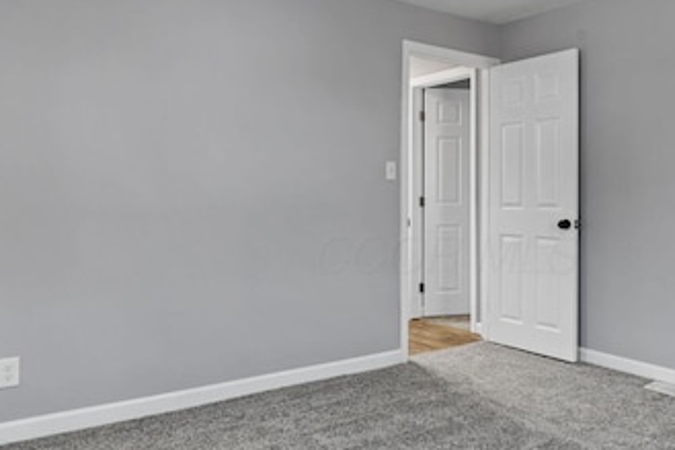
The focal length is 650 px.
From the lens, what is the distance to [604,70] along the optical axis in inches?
150

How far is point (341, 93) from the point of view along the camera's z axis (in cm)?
395

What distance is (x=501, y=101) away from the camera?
4.48 metres

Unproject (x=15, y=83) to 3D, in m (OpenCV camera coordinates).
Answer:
(-1.34, -0.60, 3.08)

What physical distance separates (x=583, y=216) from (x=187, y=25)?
253 centimetres

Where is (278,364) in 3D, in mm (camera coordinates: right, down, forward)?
(-313, 788, 3732)

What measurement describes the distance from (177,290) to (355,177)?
123cm

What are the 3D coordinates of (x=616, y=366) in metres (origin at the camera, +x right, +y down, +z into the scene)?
(1.71, 0.87, 3.73)

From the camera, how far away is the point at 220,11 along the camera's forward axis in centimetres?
357

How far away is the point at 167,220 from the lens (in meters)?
3.41

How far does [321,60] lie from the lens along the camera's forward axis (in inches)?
153

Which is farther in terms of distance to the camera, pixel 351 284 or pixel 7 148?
pixel 351 284

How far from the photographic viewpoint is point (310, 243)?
3856 mm

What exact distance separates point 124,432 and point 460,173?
3.80 m

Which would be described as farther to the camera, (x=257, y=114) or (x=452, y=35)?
(x=452, y=35)

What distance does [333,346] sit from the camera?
3.92 meters

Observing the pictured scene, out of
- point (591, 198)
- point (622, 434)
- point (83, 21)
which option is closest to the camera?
point (622, 434)

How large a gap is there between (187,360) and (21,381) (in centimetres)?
72

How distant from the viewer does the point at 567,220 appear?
3.96 meters

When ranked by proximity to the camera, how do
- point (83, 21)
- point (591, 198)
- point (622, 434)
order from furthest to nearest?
point (591, 198) > point (83, 21) > point (622, 434)

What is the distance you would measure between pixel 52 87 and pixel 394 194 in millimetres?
1931

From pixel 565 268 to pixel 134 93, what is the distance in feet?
8.67

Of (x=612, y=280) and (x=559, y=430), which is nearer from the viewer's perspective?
(x=559, y=430)
